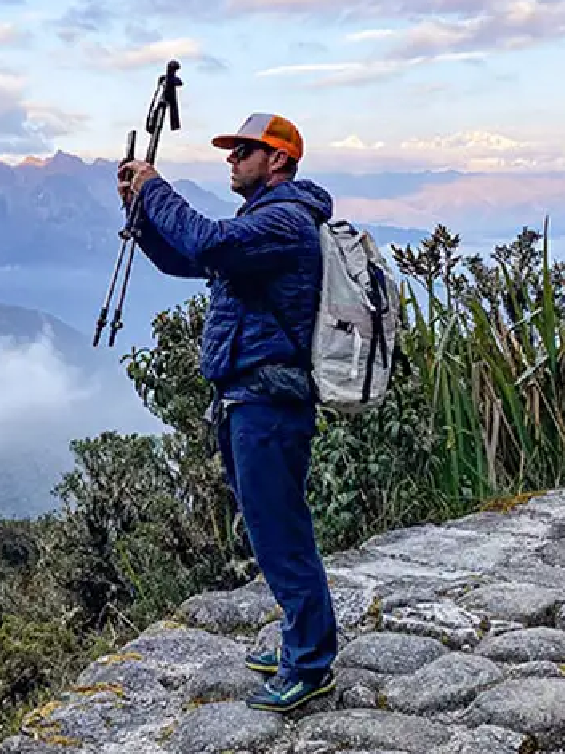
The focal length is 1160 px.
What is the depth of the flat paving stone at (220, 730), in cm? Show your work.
Edges: (173, 731), (282, 724)
Real size ~ 33.2 cm
Apparent size = sqrt((282 - 173)**2 + (731 - 724)**2) = 109 px
Depth = focal length * real size / apparent size = 1160 * 33.2 / 109 = 353.3 cm
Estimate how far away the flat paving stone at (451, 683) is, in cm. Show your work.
Edges: (395, 710), (491, 661)
Real size ~ 33.4 cm
Apparent size = sqrt((491 - 395)**2 + (710 - 661)**2) = 108 px
Depth = focal length * real size / apparent size = 1160 * 33.4 / 108 = 358.7 cm
